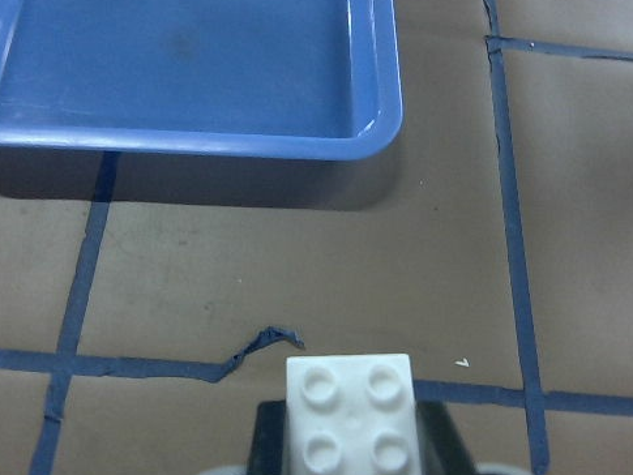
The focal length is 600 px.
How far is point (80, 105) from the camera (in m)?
0.370
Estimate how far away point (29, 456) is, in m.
0.278
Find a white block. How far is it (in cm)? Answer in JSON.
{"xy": [351, 426], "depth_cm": 14.2}
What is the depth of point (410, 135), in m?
0.376
